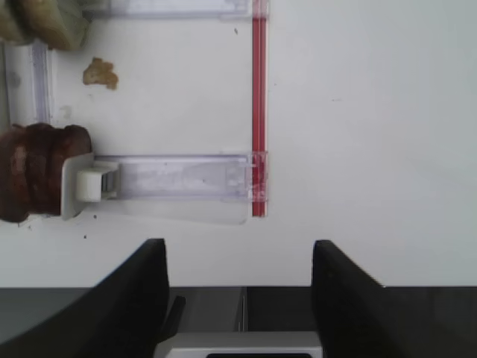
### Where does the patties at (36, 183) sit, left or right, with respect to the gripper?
Left

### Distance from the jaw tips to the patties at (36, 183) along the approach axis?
110 mm

